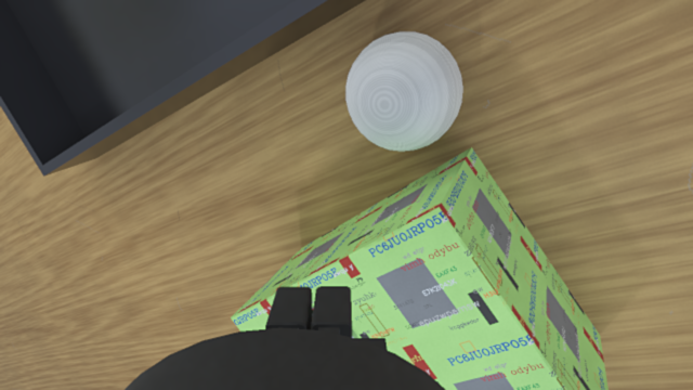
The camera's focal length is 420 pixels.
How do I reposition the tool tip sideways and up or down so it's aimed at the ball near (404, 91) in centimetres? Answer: Just 3.5 cm right and 6.4 cm up.
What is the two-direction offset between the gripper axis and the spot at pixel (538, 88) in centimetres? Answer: Go 10.5 cm right and 6.4 cm up.
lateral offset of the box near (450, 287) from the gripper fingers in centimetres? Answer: It's 5.3 cm right.
